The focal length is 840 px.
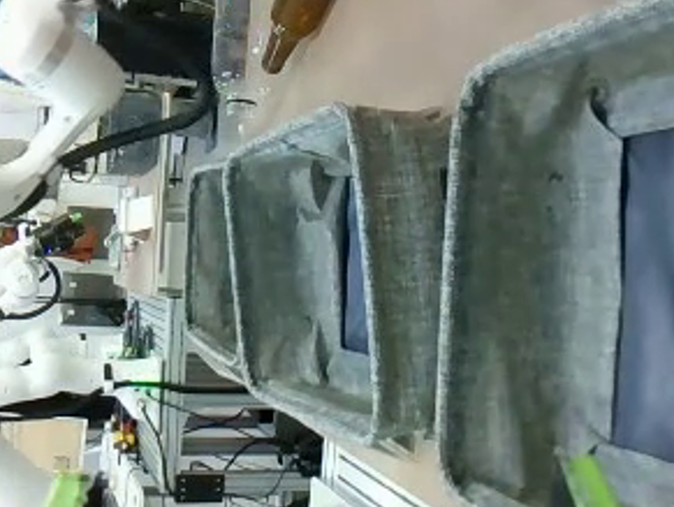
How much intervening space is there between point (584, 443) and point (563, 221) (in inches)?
4.71

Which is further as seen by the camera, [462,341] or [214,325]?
[214,325]

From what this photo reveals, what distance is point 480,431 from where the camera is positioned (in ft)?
1.380

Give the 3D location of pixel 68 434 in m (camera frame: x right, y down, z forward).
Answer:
(-1.086, 0.736, 3.211)

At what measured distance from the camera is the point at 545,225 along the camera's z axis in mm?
442

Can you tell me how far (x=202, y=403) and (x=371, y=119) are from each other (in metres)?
2.040

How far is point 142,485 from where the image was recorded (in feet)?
8.351

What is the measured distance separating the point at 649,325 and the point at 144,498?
2297 mm

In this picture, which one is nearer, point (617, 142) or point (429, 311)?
point (617, 142)

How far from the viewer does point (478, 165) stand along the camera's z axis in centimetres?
42.4

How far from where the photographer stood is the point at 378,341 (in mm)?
497

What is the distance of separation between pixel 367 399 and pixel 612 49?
0.384 meters

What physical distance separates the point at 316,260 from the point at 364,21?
23.3cm

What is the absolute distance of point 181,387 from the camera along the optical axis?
7.761 ft

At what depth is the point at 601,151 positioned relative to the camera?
42.3 cm

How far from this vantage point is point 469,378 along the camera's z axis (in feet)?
1.385

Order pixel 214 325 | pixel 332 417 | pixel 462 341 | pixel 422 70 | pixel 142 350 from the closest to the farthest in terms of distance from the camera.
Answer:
pixel 462 341, pixel 332 417, pixel 422 70, pixel 214 325, pixel 142 350

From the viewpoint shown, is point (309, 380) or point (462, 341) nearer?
point (462, 341)

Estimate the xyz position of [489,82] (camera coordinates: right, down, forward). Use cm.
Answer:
(7.7, -8.5, 40.7)

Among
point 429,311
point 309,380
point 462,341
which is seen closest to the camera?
point 462,341

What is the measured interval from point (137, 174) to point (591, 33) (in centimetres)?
234.4

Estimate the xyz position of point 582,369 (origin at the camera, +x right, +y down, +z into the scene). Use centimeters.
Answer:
(13.1, 6.2, 43.0)

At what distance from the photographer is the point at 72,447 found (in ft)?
10.579
